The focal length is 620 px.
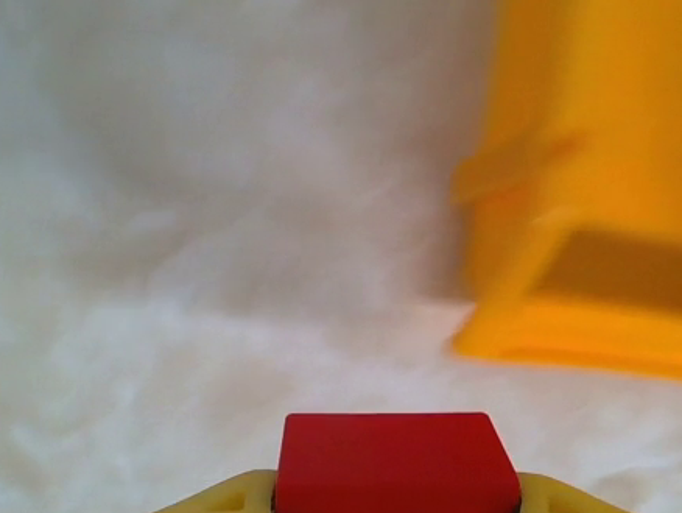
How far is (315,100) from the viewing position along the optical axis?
0.21m

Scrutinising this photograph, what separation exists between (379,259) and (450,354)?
0.04m

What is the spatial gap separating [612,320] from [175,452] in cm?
14.1

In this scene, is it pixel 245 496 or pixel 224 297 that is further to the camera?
pixel 224 297

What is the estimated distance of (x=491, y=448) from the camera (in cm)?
8.0

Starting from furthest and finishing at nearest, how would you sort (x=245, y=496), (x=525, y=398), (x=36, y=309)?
1. (x=525, y=398)
2. (x=36, y=309)
3. (x=245, y=496)

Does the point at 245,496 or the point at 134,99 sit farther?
the point at 134,99

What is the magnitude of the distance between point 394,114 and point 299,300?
0.07 meters

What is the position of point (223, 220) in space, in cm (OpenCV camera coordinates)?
(-3.8, -1.1, 20.3)

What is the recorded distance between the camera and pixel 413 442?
3.22 inches

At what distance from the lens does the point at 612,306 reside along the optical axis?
0.17 m

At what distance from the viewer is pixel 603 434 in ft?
0.72

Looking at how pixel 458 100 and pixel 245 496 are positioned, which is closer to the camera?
pixel 245 496

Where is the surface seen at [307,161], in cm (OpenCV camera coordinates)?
(-1.1, -3.1, 20.8)

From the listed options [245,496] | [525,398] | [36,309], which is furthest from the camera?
[525,398]

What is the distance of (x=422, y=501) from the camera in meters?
0.07

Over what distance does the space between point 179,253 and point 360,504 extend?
142 millimetres

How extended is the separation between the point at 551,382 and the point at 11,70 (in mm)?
205

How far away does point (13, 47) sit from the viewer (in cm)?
19.5

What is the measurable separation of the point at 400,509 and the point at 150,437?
0.14 metres

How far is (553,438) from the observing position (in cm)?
21.7

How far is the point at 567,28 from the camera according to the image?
0.14 meters

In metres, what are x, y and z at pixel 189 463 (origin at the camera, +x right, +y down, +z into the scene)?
(-0.049, 0.067, 0.198)
